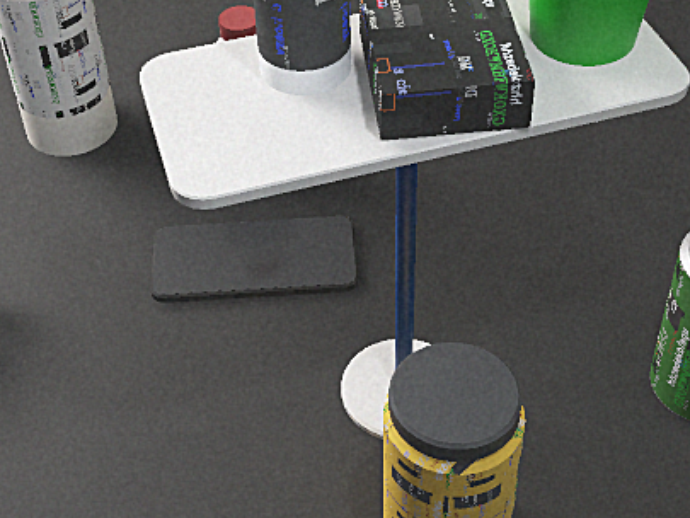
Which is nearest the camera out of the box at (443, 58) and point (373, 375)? the box at (443, 58)
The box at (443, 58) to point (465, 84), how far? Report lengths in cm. 2.1 centimeters
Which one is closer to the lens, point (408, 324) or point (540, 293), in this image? point (408, 324)
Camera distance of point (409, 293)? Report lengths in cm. 70.0 centimeters
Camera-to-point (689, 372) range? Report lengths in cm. 72.6 centimeters
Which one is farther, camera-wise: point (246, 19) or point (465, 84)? point (246, 19)
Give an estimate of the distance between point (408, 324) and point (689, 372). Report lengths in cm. 17.1 centimeters
